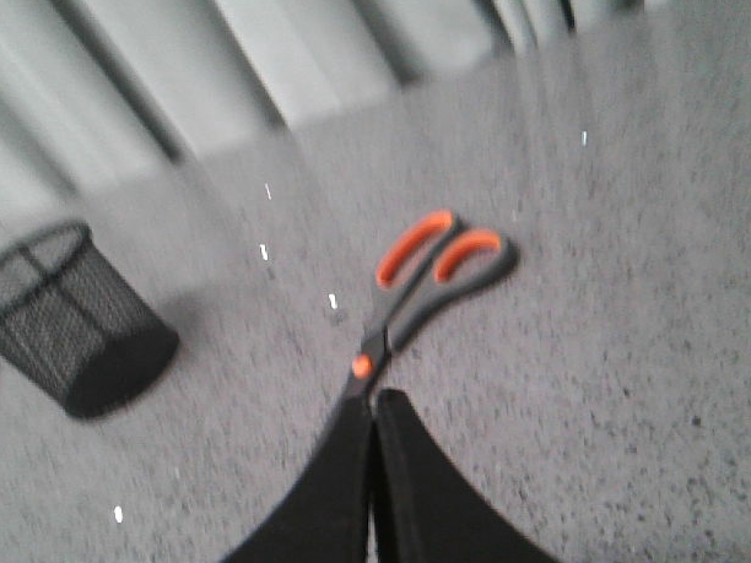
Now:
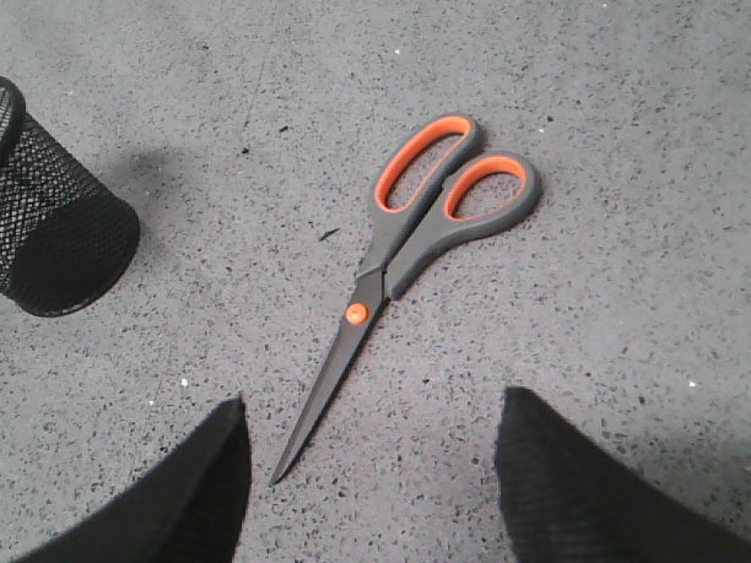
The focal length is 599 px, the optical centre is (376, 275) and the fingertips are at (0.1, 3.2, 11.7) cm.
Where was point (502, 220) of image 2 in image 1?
[482, 277]
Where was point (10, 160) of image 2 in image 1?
[72, 287]
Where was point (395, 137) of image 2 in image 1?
[394, 241]
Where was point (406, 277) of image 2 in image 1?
[404, 331]
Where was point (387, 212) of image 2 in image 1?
[386, 291]
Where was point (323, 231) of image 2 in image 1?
[334, 316]
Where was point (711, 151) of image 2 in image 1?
[658, 203]
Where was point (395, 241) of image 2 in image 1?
[393, 307]
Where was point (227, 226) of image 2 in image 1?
[253, 327]
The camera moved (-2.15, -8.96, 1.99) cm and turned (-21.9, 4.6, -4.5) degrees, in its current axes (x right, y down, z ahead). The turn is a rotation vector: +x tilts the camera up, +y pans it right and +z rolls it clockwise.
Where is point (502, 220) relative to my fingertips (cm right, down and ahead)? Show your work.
Same point in image 1: (482, 277)
Lens distortion: small
With the camera's turn undone = (482, 277) rotated by (21.9, -4.6, 4.5) degrees = (447, 45)
Parallax in y = 45 - 220 = -175 px
Pixels from centre = 45 - 275 = -230 px
Depth = (focal length * move down - pixels from centre * move ahead) / parallax = (599 * (-8.96) - (-230) * 1.99) / (-175) = (-5367.04 - (-457.7)) / (-175) = -4909.34 / (-175) = 28.1 cm
Right of the camera = (x - centre x) * depth / focal length = (502 - 376) * 28.1 / 599 = 5.9 cm
Down from the camera = (y - centre y) * depth / focal length = (220 - 275) * 28.1 / 599 = -2.6 cm
From the fingertips = (right, down, depth) - fingertips = (5.9, -2.6, 28.1) - (0.1, 3.2, 11.7) = (5.8, -5.8, 16.4) cm
Between the fingers? no
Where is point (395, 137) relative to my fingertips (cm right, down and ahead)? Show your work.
Same point in image 1: (394, 241)
Lens distortion: small
With the camera's turn undone = (394, 241) rotated by (21.9, -4.6, 4.5) degrees = (357, -6)
Parallax in y = -6 - 137 = -143 px
Pixels from centre = -6 - 275 = -281 px
Depth = (focal length * move down - pixels from centre * move ahead) / parallax = (599 * (-8.96) - (-281) * 1.99) / (-143) = (-5367.04 - (-559.19)) / (-143) = -4807.85 / (-143) = 33.6 cm
Right of the camera = (x - centre x) * depth / focal length = (395 - 376) * 33.6 / 599 = 1.1 cm
Down from the camera = (y - centre y) * depth / focal length = (137 - 275) * 33.6 / 599 = -7.7 cm
From the fingertips = (right, down, depth) - fingertips = (1.1, -7.7, 33.6) - (0.1, 3.2, 11.7) = (1.0, -10.9, 21.9) cm
Between the fingers? no
